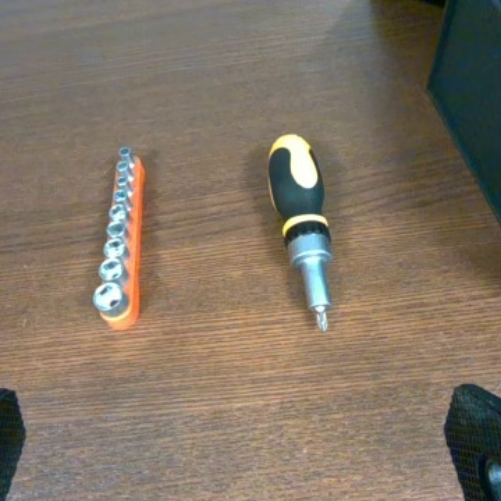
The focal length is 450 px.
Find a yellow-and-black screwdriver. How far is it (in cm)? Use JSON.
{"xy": [294, 173], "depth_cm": 24.8}
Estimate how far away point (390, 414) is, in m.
0.199
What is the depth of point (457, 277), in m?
0.233
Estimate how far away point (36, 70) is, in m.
0.396
